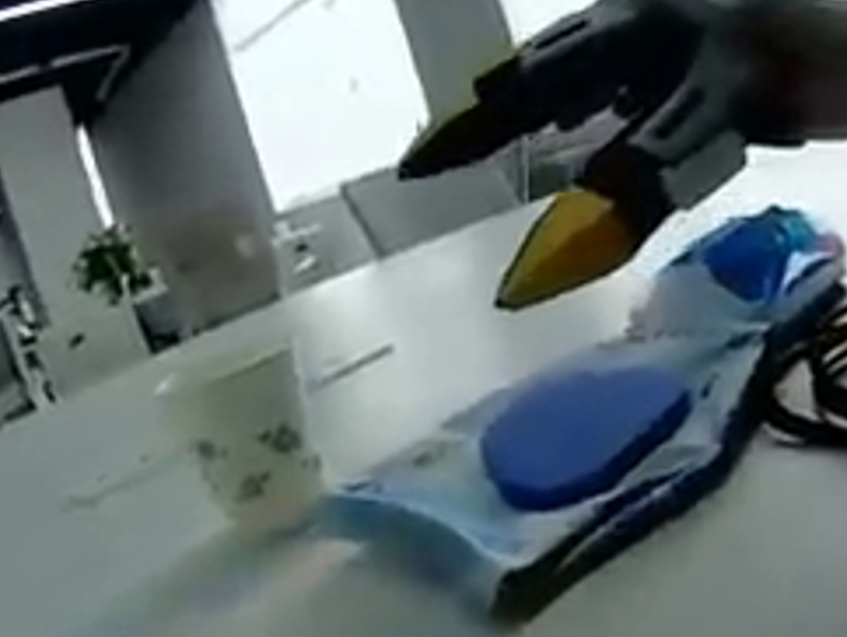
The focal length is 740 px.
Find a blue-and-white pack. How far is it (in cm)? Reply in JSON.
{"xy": [477, 526], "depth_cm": 26.0}
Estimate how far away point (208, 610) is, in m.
0.288
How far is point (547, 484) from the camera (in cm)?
28.0
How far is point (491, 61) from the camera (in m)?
3.019
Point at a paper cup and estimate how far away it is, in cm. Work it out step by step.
Pixel: (236, 411)
Edge pixels: (194, 457), (307, 428)
Size in the image = sqrt((307 - 194)^2 + (457 - 428)^2) = 117 px
True size: about 5.4 cm
Distance from the camera = focal length * true size / size in the image = 740 * 5.4 / 117 = 34.2 cm
